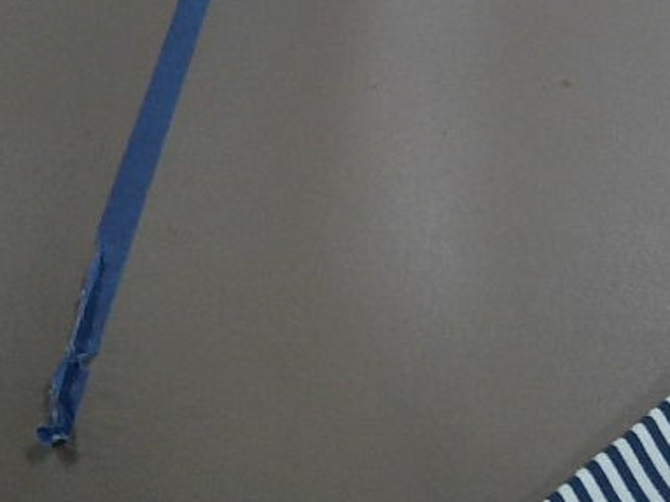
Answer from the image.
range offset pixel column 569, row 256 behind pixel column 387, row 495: 34mm
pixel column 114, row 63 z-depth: 253mm
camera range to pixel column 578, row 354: 210mm
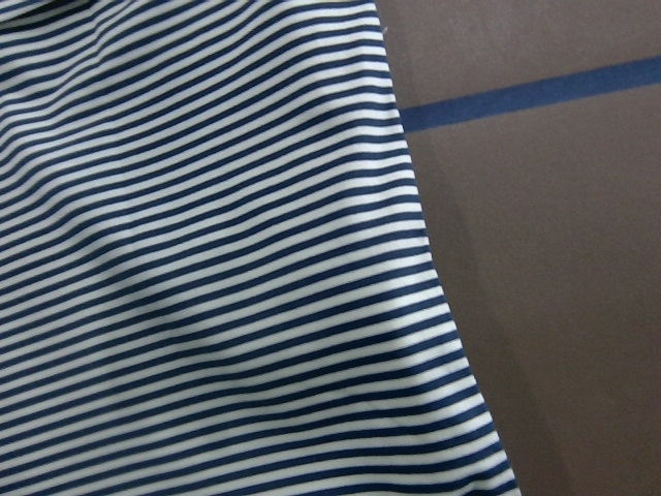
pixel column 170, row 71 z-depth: 200mm
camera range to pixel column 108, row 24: 205mm
